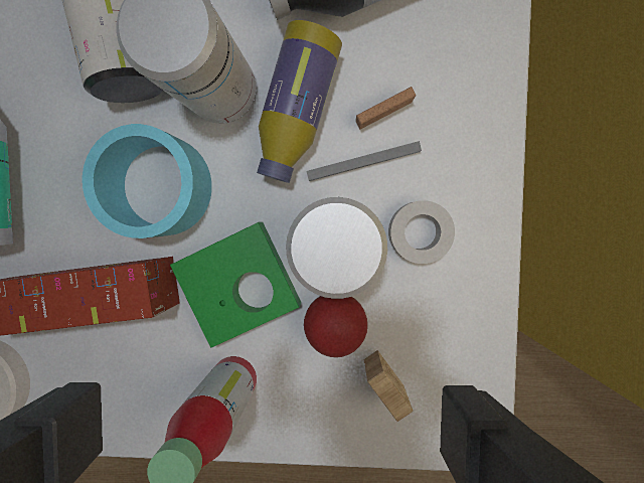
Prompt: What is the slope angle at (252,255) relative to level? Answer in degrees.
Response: 0

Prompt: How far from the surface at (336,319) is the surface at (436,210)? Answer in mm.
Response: 130

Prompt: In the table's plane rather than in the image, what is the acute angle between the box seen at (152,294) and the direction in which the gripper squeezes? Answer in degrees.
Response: 8

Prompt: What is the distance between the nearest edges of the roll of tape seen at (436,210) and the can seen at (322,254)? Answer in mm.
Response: 15

